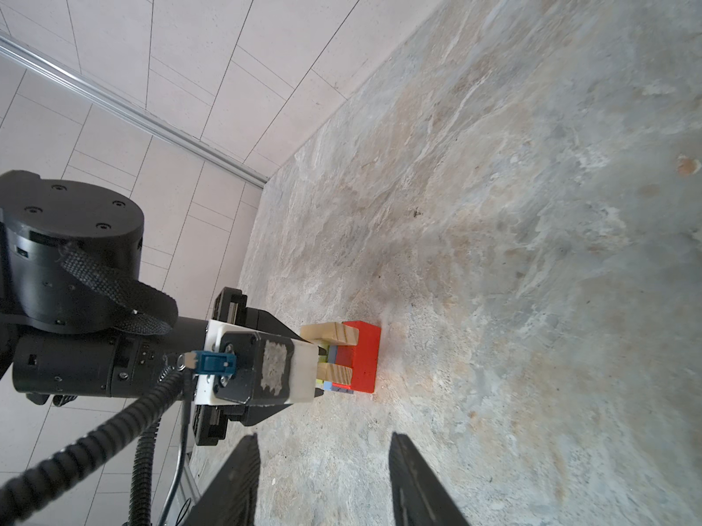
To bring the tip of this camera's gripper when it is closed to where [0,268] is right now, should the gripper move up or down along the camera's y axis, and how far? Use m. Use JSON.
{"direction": "up", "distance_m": 0.055}

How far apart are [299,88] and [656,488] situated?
66.1 centimetres

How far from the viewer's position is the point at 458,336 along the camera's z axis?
230mm

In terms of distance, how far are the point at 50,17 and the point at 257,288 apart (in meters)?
0.61

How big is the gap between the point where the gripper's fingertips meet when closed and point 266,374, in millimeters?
52

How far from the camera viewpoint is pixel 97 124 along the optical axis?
2.241 ft

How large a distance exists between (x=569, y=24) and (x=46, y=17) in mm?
834

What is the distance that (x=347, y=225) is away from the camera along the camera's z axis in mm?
413

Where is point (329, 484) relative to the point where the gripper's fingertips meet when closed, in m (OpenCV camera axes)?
(-0.012, 0.149, 0.189)

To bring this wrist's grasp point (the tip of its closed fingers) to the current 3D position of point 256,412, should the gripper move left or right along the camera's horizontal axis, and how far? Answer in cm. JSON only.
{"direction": "left", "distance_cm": 5.4}

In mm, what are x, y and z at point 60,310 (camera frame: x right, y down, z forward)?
(-145, 22, 133)

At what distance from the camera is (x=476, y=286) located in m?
0.23

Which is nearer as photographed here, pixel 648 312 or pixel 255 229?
pixel 648 312

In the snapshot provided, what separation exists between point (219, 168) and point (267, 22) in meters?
0.44

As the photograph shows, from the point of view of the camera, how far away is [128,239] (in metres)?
0.14

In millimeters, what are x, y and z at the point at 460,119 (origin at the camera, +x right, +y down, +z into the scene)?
(104, -128, 308)

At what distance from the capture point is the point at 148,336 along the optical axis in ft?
0.57

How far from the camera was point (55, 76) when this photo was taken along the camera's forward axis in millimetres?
635

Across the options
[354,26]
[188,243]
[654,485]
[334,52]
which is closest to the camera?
[654,485]

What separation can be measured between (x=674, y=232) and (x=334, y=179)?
1.295 feet

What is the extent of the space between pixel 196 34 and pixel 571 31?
1.859ft

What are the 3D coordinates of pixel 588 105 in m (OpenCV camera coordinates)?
(0.154, -0.095, 0.218)

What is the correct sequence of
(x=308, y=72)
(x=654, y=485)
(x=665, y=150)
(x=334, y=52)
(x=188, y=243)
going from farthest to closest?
(x=188, y=243)
(x=308, y=72)
(x=334, y=52)
(x=665, y=150)
(x=654, y=485)

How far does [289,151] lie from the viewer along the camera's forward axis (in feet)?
2.54

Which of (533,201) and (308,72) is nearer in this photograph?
(533,201)

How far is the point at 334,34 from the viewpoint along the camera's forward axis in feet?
1.63
